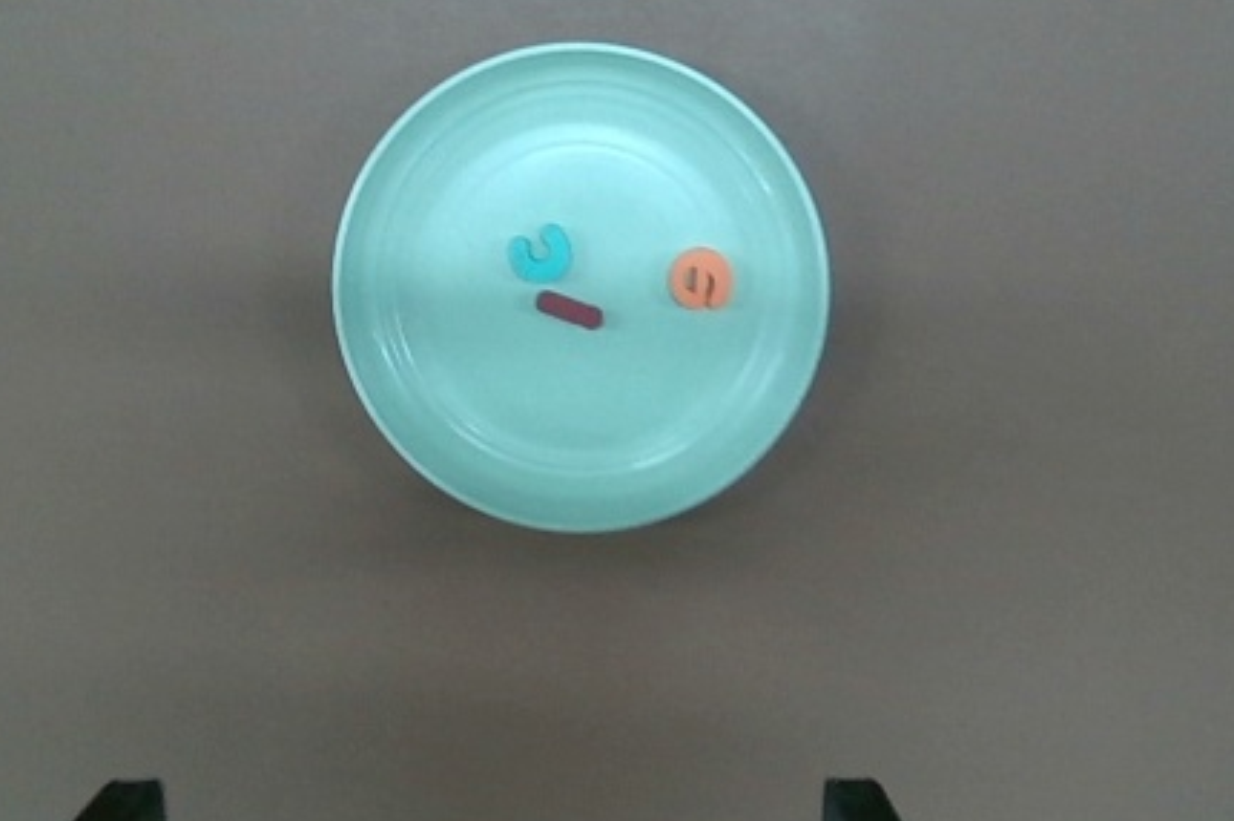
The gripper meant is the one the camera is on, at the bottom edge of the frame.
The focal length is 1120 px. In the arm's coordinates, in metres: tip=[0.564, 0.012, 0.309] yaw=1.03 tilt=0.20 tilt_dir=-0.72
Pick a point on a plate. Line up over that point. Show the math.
Plate: pixel (581, 277)
Spot straight below the gripper: (569, 321)
Offset right in the picture ≈ 0.004 m
Offset up in the picture ≈ 0.018 m
Picture right, in the arm's axes = (cos(yaw), sin(yaw)) = (cos(1.03), sin(1.03)) = (0.515, 0.857)
Picture up, in the arm's axes = (-sin(yaw), cos(yaw)) = (-0.857, 0.515)
Move = offset right × picture right + offset up × picture up = 0.004 × (0.515, 0.857) + 0.018 × (-0.857, 0.515) = (-0.013, 0.013) m
Goal = tip + move = (0.564, 0.012) + (-0.013, 0.013) = (0.551, 0.025) m
Length of the move = √((-0.013)² + 0.013²) = 0.018 m
Lined up to begin with (within 0.02 m)? 0.018 < 0.02, so yes
